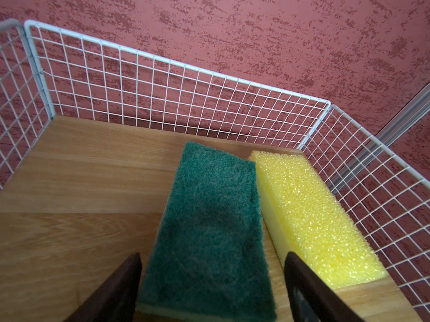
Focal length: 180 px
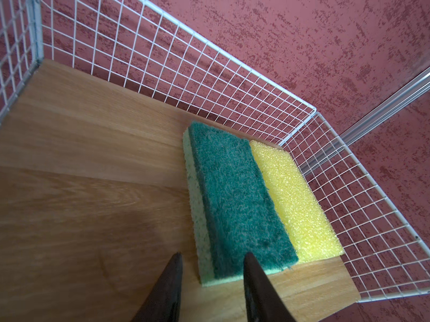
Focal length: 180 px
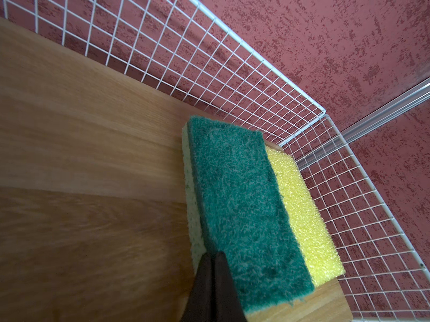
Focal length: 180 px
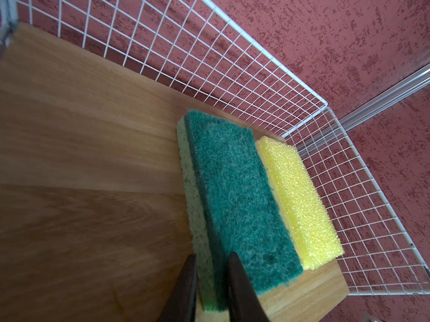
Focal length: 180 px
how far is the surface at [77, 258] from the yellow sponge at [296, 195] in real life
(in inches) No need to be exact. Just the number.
7

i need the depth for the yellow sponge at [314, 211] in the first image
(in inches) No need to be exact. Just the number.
6

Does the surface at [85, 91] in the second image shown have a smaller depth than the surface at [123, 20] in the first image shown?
yes

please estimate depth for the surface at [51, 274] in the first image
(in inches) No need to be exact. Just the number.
4

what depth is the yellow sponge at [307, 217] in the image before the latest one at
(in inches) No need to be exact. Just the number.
6

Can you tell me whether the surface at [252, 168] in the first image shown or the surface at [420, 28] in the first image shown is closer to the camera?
surface at [252, 168] in the first image shown

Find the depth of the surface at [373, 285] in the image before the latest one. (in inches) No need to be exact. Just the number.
20

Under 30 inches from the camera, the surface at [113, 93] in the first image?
yes

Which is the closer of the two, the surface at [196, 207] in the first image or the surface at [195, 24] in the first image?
surface at [196, 207] in the first image

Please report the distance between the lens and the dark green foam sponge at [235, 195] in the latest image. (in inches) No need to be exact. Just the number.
5

